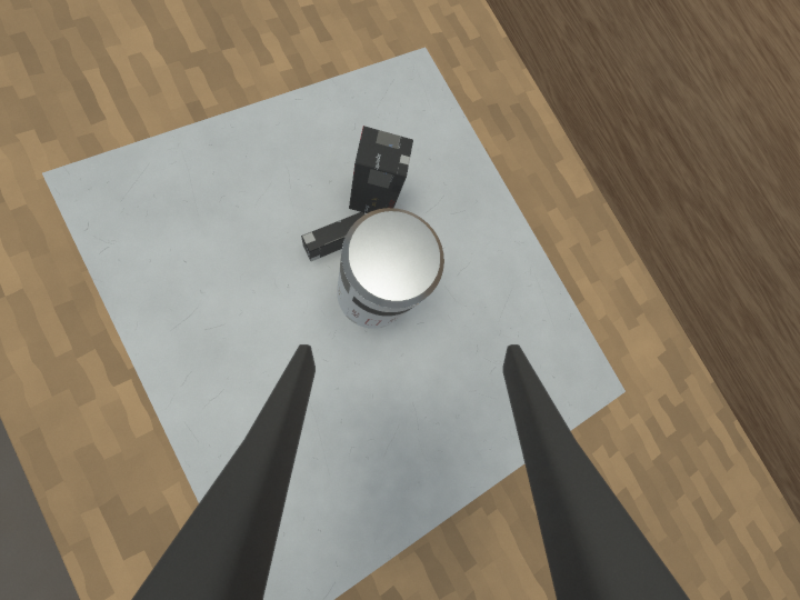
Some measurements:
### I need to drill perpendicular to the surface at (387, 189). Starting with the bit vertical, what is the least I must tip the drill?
90 deg

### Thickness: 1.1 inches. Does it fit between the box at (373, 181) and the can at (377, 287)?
Yes

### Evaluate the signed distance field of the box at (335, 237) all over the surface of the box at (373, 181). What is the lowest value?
0.4 inches

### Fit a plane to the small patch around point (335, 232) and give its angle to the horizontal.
0 deg

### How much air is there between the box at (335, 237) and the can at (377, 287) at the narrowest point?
0.7 inches

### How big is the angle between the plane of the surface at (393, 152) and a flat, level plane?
0 deg

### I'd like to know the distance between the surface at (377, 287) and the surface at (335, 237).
4.5 inches

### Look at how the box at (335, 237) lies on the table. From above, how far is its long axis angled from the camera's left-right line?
27 deg

